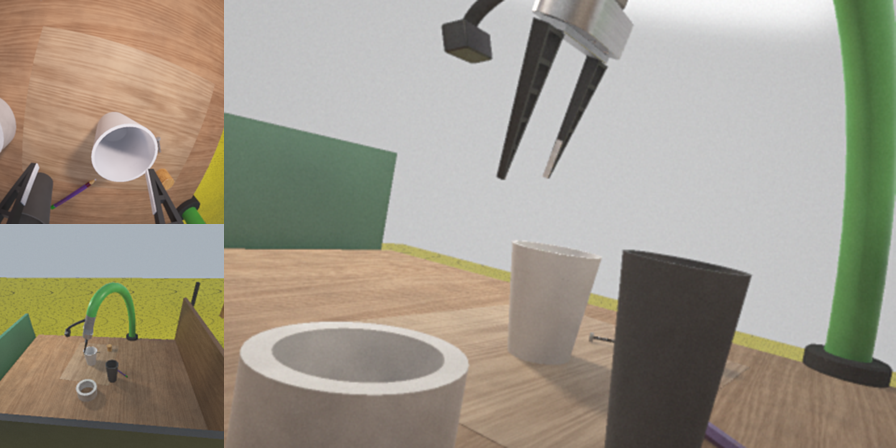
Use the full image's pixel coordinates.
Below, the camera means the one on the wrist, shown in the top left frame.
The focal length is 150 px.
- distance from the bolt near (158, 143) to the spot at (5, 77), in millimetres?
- 301 mm
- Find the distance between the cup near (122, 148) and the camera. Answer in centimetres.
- 23.8 cm
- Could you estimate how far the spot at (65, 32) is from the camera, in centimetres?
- 20.5 cm
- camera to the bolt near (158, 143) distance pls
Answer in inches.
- 10.8 in
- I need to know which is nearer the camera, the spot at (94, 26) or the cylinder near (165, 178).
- the spot at (94, 26)
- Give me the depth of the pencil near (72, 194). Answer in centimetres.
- 27.5 cm
